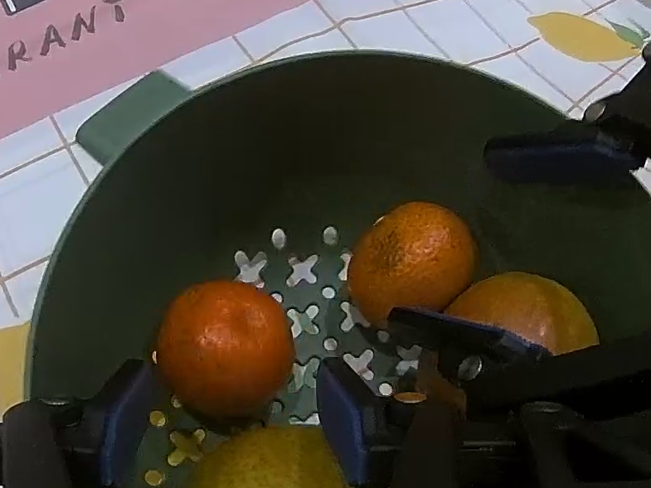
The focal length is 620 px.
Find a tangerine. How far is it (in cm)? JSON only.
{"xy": [416, 258], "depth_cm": 19.5}
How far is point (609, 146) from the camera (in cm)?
14.3
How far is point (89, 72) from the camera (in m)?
0.290
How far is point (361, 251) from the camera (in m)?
0.205
